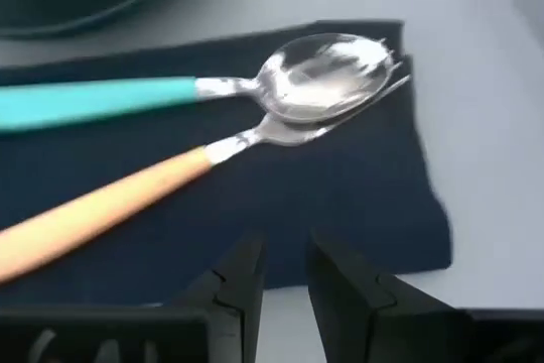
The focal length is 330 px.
Q1. If the orange-handled fork at (81, 218) slid a bit leftward in the camera's view, would the room between it and the gripper become smaller or larger?
A1. larger

Q2. Is the orange-handled fork at (81, 218) lost if only the right half of the frame is kept?
A2. yes

